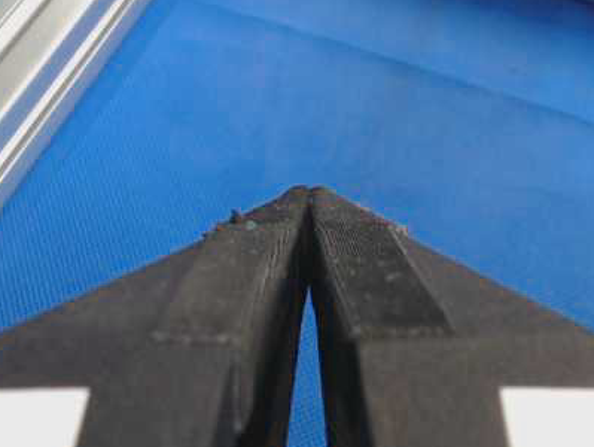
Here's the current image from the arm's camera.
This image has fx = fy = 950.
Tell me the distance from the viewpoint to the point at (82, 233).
I'd say 10.0 inches.
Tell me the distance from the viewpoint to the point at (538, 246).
I'd say 10.1 inches.
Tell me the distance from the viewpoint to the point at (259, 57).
I'd say 11.5 inches.
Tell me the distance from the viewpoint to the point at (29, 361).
I'd say 2.9 inches.
